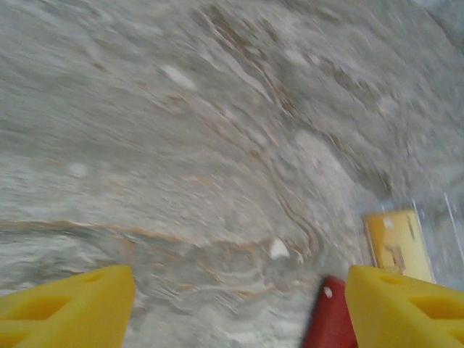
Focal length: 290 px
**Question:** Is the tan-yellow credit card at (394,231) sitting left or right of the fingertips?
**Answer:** Right

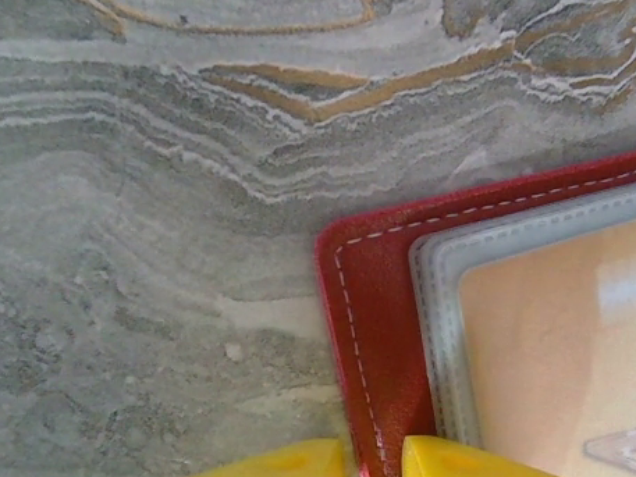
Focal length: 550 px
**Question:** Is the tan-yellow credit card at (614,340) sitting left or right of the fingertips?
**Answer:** Right

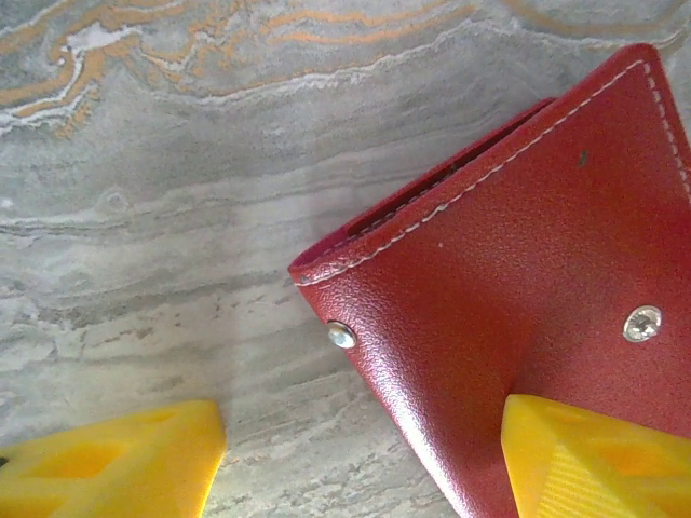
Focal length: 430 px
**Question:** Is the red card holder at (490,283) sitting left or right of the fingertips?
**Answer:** Right

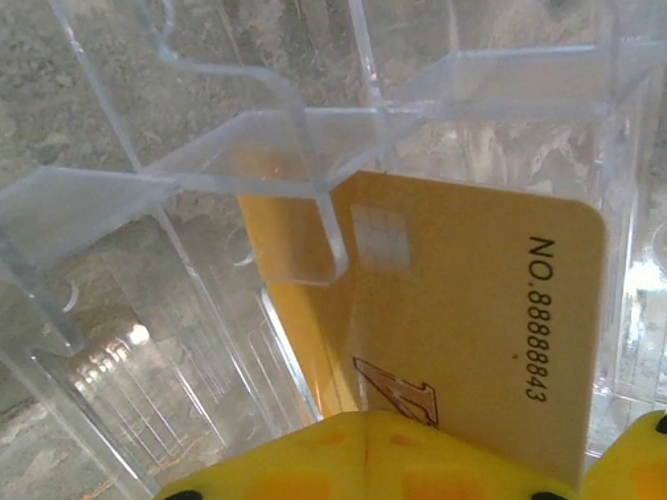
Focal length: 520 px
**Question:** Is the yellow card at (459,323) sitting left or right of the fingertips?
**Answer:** Right

